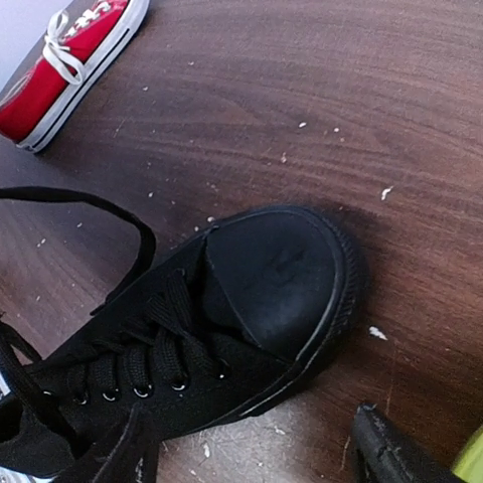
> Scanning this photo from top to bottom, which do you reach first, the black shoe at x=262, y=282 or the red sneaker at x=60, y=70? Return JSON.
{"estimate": "the red sneaker"}
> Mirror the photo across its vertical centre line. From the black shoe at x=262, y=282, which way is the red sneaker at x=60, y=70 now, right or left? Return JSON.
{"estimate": "right"}
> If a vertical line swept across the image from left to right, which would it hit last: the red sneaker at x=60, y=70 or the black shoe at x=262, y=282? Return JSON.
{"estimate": "the black shoe"}
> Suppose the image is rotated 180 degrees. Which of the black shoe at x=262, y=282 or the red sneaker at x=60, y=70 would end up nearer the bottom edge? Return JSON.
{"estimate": "the red sneaker"}
